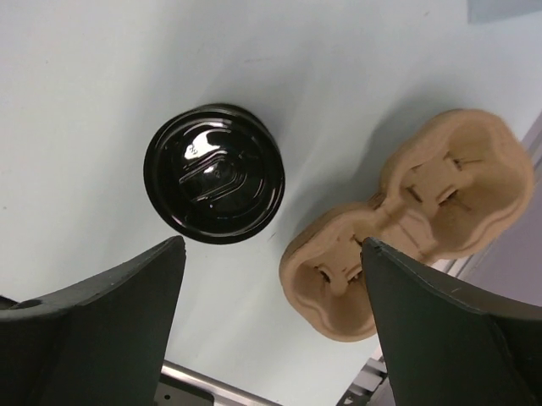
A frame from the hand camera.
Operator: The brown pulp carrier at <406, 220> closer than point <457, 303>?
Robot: No.
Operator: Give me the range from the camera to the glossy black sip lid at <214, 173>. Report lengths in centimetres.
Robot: 22.3 centimetres.
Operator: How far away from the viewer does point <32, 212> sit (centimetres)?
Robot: 29.3 centimetres.
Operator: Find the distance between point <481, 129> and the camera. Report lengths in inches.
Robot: 9.6 inches.
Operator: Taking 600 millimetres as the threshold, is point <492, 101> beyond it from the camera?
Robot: No.
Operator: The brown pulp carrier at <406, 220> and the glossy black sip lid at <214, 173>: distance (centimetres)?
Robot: 14.8 centimetres.
